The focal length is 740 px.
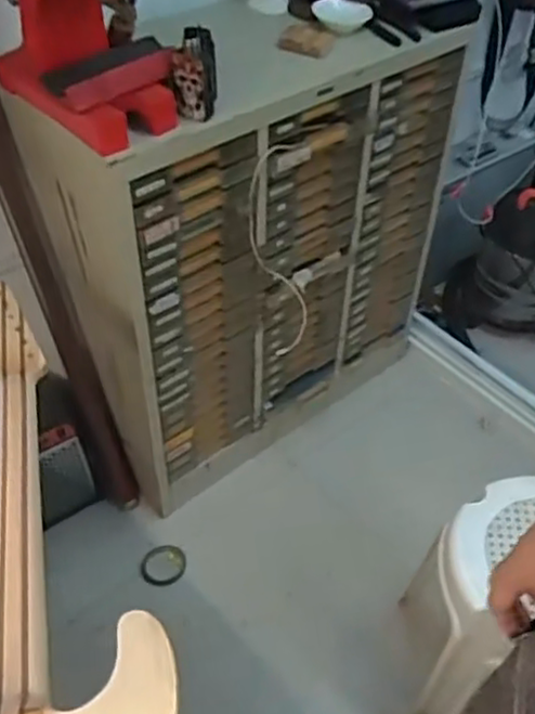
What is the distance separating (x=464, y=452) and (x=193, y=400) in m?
0.716

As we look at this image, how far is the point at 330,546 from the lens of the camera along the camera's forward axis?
63.63 inches

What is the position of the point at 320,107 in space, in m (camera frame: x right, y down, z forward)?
(0.087, -0.402, 1.234)

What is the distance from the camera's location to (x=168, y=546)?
1575mm

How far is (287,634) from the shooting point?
4.825 feet

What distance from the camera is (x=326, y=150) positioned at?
1278 millimetres

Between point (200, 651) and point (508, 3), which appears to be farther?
point (508, 3)

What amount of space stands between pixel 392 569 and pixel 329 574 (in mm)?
141

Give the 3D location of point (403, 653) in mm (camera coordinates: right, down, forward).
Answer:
(275, 602, 1454)

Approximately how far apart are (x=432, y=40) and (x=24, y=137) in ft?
2.365

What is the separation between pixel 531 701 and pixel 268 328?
1.122 metres

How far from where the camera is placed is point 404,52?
4.288 feet

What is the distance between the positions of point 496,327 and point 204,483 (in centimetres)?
101.2

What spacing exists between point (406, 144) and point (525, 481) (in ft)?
2.253

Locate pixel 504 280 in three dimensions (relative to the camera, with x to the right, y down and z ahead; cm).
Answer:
(69.9, -22.6, 217.8)

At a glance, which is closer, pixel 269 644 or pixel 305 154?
pixel 305 154

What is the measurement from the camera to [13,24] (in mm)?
1137

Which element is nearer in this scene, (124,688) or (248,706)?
(124,688)

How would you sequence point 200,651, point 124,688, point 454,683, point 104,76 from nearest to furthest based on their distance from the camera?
point 124,688 → point 104,76 → point 454,683 → point 200,651

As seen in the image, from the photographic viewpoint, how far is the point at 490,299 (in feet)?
7.147

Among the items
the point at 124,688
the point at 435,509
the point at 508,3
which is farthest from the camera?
the point at 508,3

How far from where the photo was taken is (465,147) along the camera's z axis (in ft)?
6.866

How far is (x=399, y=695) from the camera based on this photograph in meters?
1.401
